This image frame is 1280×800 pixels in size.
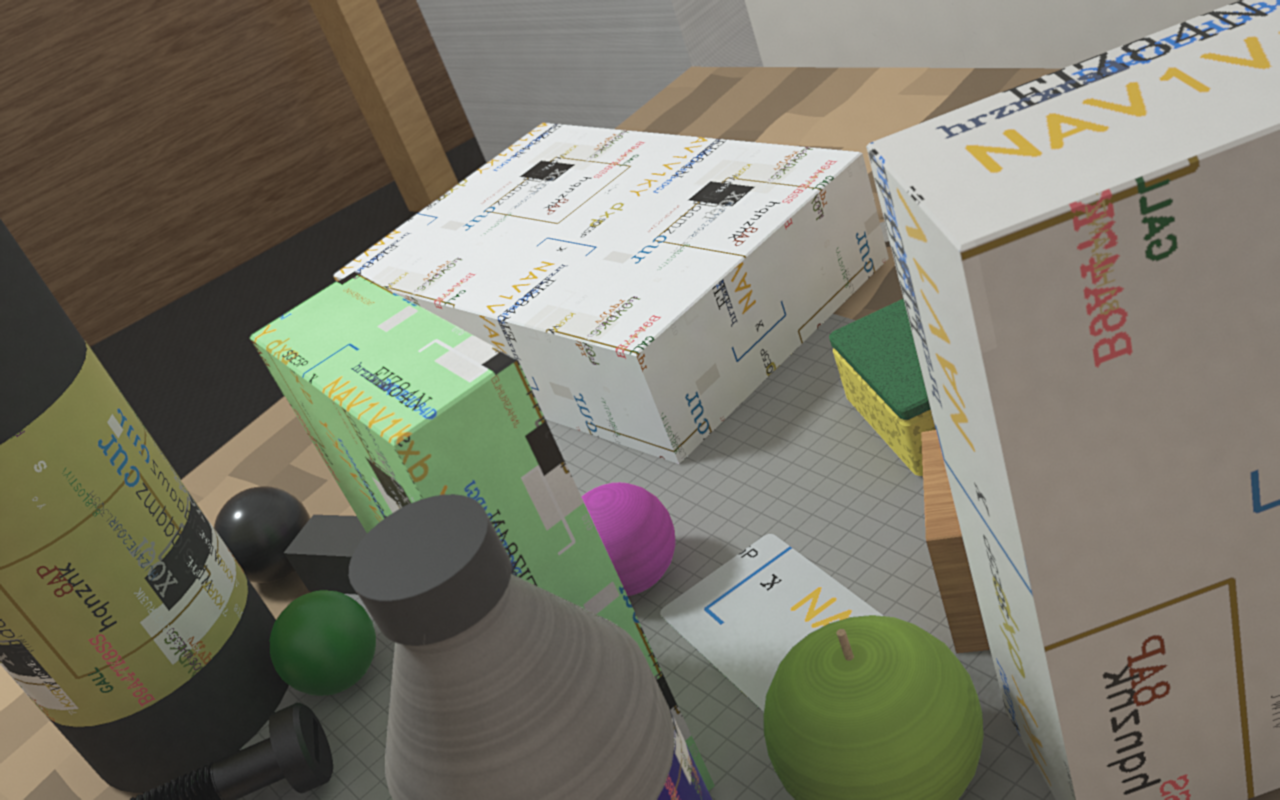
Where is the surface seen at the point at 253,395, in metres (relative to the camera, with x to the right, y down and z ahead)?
(-0.723, -0.008, 2.419)

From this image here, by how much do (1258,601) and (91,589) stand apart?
360mm

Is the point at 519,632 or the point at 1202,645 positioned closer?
the point at 519,632

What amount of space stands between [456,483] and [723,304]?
0.251m

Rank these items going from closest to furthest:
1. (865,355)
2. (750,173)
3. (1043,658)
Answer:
(1043,658)
(865,355)
(750,173)

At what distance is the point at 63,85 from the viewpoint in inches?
103.80

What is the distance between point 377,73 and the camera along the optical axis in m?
2.636

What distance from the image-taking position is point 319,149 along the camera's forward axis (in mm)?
2944

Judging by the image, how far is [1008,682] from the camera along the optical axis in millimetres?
371

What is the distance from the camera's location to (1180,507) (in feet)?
0.943

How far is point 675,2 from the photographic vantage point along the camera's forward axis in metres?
1.863

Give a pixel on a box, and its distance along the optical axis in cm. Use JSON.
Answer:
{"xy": [640, 270], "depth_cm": 56.8}

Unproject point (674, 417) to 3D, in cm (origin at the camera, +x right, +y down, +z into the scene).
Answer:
(1.4, 0.7, 53.9)

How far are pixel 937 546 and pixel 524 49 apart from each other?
6.126ft

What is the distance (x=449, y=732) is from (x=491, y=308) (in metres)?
0.342

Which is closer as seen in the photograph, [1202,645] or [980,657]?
[1202,645]

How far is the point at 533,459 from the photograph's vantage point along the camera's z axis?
0.327 metres

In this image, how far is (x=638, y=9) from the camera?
6.260ft
